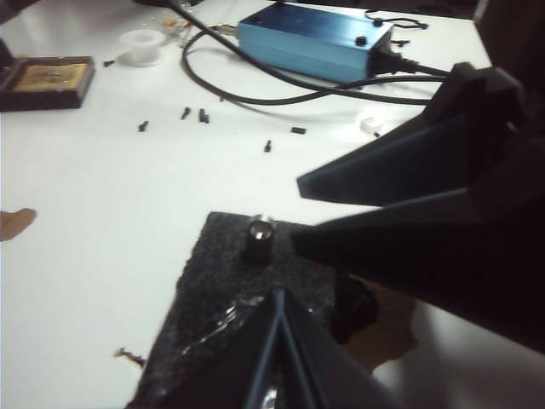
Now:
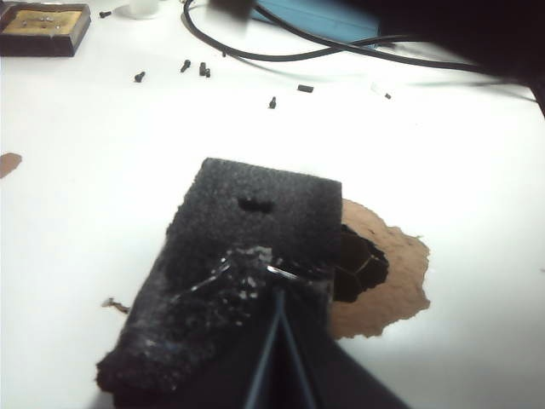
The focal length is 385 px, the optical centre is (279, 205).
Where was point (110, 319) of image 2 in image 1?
[121, 369]
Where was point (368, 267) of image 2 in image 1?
[360, 307]
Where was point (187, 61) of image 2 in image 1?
[187, 108]
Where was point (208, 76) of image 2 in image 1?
[207, 122]
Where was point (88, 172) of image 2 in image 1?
[98, 224]
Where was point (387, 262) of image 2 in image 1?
[377, 302]
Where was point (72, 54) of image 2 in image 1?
[79, 106]
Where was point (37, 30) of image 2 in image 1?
[46, 85]
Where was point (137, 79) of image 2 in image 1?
[141, 129]
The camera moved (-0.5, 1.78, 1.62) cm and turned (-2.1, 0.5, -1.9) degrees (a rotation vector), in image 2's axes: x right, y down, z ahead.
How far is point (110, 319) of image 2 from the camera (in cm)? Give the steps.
Match in image 1: (121, 369)
Lens distortion: small
Corrected for the turn = (121, 369) rotated by (2.1, -0.5, 1.9) degrees = (114, 348)
Shift in y = 348 - 319 = 29 px
Pixels from centre = 348 - 205 = 143 px
Depth = (focal length * move down - pixels from centre * move ahead) / shift = (385 * 1.78 - 143 * 1.62) / 29 = (685.3 - 231.66) / 29 = 453.64 / 29 = 15.6 cm
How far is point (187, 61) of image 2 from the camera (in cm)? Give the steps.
Match in image 1: (187, 108)
Lens distortion: small
Corrected for the turn = (187, 108) rotated by (2.1, -0.5, 1.9) degrees = (186, 90)
Shift in y = 90 - 61 = 29 px
Pixels from centre = 90 - 205 = -115 px
Depth = (focal length * move down - pixels from centre * move ahead) / shift = (385 * 1.78 - (-115) * 1.62) / 29 = (685.3 - (-186.3)) / 29 = 871.6 / 29 = 30.1 cm
